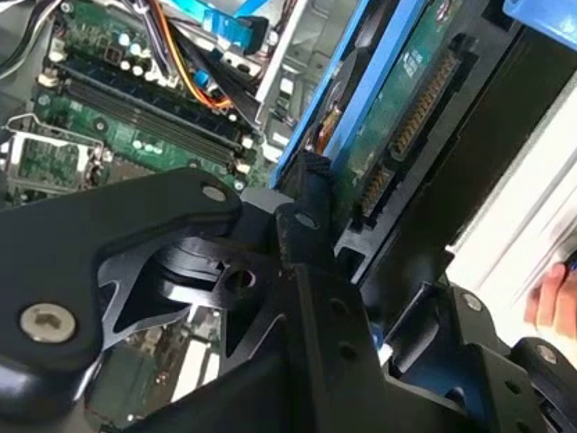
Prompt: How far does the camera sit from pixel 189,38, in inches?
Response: 14.0 in

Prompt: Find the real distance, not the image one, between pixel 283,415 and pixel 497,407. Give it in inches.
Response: 1.4 in

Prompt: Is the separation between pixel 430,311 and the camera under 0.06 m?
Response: no

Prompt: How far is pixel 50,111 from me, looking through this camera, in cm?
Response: 42.4 cm

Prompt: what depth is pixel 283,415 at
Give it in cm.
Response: 7.4 cm

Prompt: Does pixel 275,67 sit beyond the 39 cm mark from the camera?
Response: no

